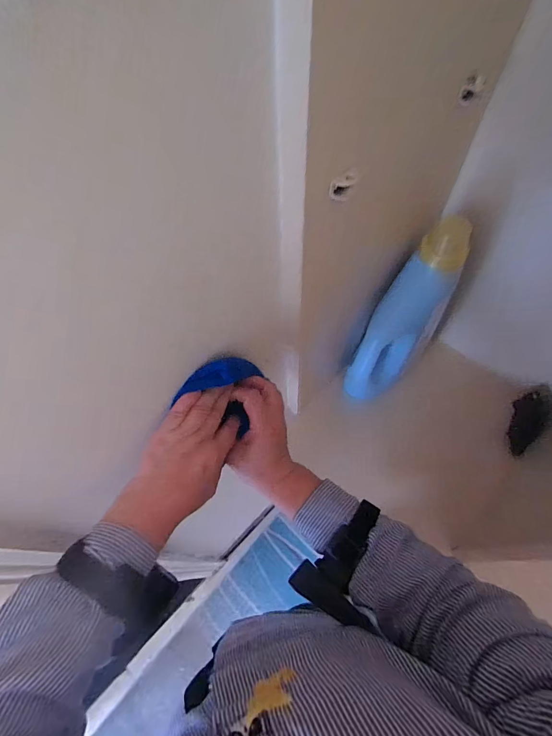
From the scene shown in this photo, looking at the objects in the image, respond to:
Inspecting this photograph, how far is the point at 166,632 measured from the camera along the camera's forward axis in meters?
1.110

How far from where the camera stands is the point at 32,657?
24.8cm

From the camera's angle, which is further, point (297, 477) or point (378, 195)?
point (378, 195)

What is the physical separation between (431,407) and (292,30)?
2.276 ft

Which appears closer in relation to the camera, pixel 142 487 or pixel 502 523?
pixel 142 487

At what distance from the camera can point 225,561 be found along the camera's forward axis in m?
1.178

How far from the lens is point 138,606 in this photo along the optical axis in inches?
44.02

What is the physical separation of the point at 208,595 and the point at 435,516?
30.85 inches

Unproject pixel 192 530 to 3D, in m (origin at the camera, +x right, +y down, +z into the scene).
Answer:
(-0.252, 0.494, 1.115)

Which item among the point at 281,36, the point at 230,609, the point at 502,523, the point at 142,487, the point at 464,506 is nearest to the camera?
the point at 281,36

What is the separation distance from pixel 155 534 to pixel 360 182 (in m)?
0.620

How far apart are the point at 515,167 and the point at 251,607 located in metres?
1.276

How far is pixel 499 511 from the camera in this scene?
592 mm

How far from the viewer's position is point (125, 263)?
1.118ft

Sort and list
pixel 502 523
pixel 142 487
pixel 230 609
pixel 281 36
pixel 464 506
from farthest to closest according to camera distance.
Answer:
1. pixel 230 609
2. pixel 464 506
3. pixel 502 523
4. pixel 142 487
5. pixel 281 36

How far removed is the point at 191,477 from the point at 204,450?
2.7 cm

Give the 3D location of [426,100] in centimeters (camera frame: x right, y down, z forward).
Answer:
(22.1, -39.2, 53.8)

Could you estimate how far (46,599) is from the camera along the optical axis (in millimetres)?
269

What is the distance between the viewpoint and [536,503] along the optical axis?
516 millimetres

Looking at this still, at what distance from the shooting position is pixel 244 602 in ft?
3.717

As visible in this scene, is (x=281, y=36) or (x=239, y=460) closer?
(x=281, y=36)

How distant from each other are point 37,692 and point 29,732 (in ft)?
0.063

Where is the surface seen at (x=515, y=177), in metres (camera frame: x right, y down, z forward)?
(0.400, -0.318, 0.615)
